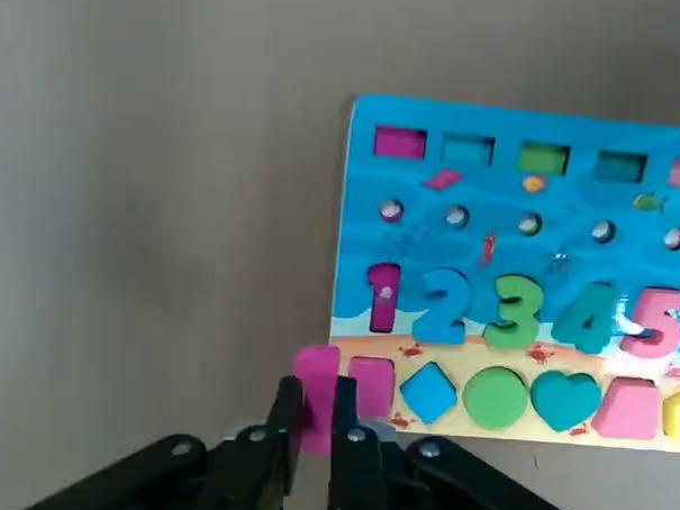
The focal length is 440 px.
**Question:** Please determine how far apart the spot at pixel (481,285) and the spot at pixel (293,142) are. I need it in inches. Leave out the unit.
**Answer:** 5

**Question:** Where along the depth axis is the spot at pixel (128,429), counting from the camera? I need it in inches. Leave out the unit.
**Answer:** 10

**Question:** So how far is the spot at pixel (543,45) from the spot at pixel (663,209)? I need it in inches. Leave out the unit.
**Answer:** 4

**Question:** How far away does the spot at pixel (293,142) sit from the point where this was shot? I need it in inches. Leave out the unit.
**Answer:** 8

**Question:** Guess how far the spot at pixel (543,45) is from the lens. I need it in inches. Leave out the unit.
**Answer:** 8

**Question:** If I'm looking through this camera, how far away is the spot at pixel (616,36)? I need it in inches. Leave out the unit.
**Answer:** 8

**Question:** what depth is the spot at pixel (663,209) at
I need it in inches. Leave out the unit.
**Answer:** 8

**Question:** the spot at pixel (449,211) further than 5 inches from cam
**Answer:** Yes.

